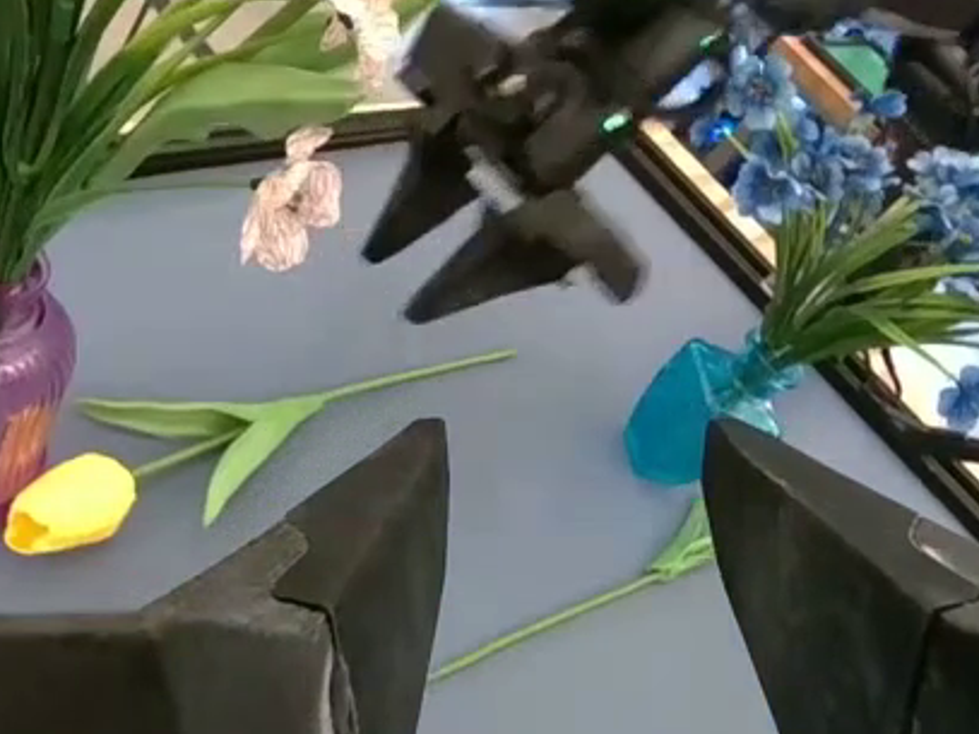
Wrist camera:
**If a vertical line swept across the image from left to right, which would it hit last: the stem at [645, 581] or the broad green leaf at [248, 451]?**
the stem

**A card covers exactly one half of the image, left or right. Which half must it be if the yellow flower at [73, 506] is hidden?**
left

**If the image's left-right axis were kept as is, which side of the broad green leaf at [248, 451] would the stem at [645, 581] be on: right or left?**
right

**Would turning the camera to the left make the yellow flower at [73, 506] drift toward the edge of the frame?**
no

